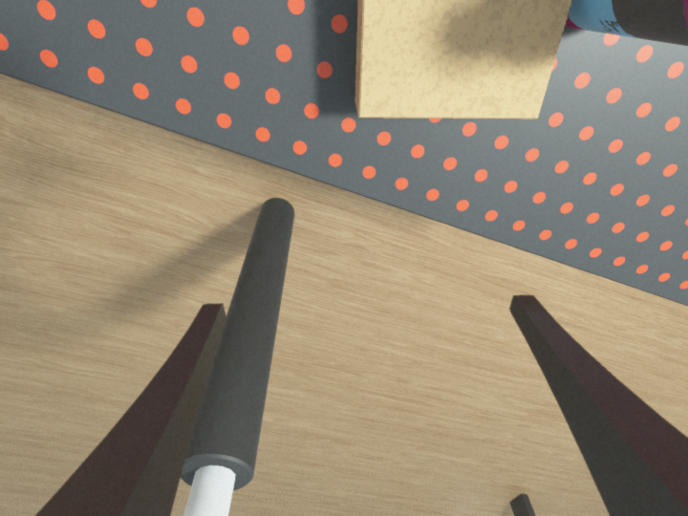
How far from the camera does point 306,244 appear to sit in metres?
1.061

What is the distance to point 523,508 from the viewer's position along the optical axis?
6.361ft

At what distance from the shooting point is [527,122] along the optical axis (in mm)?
248

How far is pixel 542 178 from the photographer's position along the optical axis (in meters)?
0.271

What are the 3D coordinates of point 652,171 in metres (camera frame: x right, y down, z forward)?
(0.219, -0.061, 0.270)

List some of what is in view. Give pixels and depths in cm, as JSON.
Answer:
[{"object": "box", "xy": [456, 57], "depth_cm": 19.1}]

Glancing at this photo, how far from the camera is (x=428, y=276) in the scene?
1.140 metres

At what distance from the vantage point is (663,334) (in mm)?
1318

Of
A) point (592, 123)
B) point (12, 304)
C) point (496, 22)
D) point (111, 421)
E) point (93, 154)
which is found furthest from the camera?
point (111, 421)

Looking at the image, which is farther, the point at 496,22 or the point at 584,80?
the point at 584,80

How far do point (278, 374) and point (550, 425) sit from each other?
118.1 centimetres

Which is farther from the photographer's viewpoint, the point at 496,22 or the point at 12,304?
the point at 12,304

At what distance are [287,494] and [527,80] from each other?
217.2 cm

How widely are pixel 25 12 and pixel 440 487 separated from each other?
2.242m

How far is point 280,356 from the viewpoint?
1.325 metres

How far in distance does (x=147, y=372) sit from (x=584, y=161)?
1.464 meters

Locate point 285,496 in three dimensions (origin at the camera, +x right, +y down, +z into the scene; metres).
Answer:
(-0.296, 1.202, 1.923)

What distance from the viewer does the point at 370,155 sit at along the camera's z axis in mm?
258
